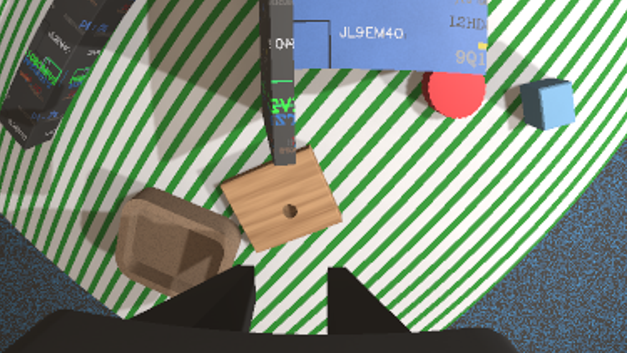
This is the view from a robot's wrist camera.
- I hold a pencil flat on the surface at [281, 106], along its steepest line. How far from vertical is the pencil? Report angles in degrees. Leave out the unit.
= 80
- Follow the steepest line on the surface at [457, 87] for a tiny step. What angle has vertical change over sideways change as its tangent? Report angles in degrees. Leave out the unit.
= 0
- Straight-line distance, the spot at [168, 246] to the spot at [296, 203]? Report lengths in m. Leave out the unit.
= 0.102
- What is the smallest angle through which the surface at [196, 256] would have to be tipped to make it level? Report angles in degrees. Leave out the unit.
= 0
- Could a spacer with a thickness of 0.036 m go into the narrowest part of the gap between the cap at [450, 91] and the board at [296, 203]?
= yes
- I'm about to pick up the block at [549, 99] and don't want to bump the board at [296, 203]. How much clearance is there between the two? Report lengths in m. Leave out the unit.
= 0.139
